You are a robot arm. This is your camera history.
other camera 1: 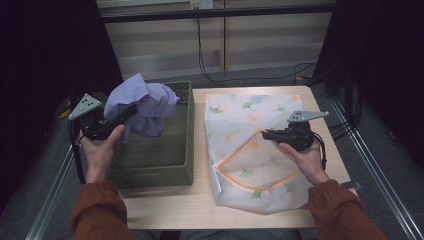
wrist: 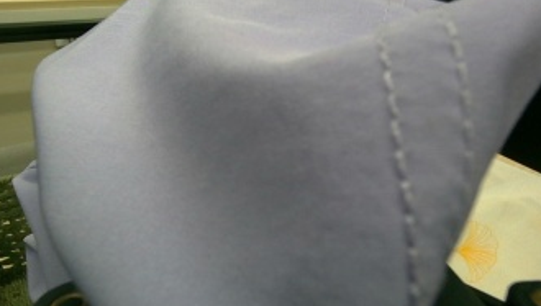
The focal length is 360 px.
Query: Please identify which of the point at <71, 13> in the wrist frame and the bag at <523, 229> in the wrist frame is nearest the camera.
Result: the bag at <523, 229> in the wrist frame
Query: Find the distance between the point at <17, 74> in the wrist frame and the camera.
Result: approximately 111.5 cm
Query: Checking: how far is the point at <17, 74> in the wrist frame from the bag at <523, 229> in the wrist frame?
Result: approximately 136.5 cm
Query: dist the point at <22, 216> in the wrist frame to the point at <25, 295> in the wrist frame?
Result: approximately 7.5 cm
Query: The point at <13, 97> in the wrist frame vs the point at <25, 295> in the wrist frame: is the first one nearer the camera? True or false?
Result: false
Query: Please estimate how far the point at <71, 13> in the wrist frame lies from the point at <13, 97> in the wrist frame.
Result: approximately 34.6 cm
